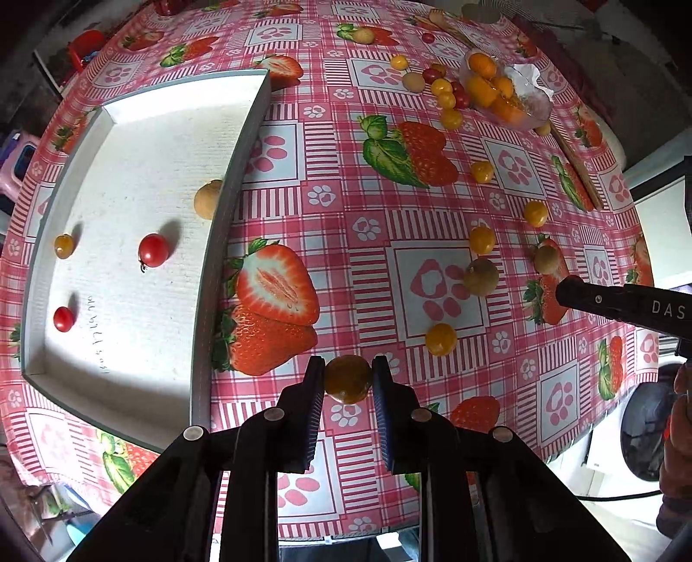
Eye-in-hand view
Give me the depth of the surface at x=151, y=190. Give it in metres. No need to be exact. Roughly 0.16 metres
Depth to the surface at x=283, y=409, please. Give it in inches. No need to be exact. Roughly 3 inches
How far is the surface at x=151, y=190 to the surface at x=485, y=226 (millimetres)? Roughly 279 millimetres
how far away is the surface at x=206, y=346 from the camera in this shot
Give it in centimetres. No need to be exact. Roughly 14 centimetres
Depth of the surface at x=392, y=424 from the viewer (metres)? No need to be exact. Roughly 0.08 metres
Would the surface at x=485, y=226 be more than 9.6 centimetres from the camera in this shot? Yes
